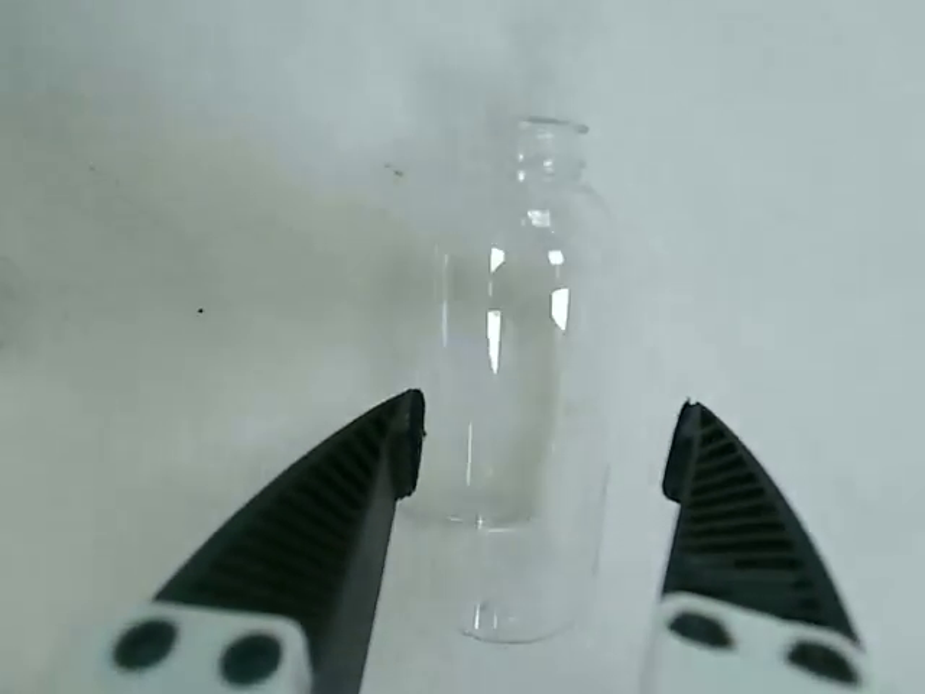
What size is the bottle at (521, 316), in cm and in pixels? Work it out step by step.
Actual size ≈ 14.0 cm
Edge pixels: (494, 639), (538, 118)
Size in pixels = sqrt((538 - 494)^2 + (639 - 118)^2) = 523 px
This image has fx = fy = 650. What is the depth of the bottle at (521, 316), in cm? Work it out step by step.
Distance = focal length * actual size / size in pixels = 650 * 14.0 / 523 = 17.4 cm
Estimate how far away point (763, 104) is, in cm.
15.6
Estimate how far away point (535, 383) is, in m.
0.167
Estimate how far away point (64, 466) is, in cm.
16.0
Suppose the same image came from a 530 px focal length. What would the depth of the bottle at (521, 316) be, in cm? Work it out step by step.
Distance = focal length * actual size / size in pixels = 530 * 14.0 / 523 = 14.2 cm
